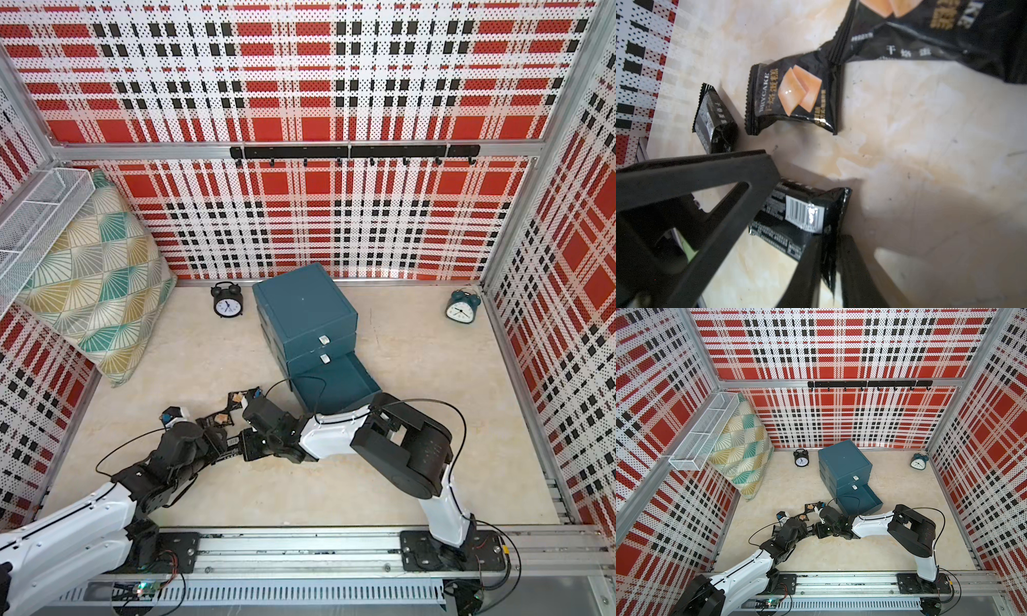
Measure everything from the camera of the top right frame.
Q1. Need to know if the surface at <911, 23> is further from the camera than the surface at <876, 217>.
A1. No

Q2. Judging by depth only, is the barcode packet at <801, 213> nearer to the viewer than the surface at <749, 60>?
A2. Yes

Q3. What's the camera's distance to the surface at <750, 168> in millimetres?
A3. 87 millimeters or so.

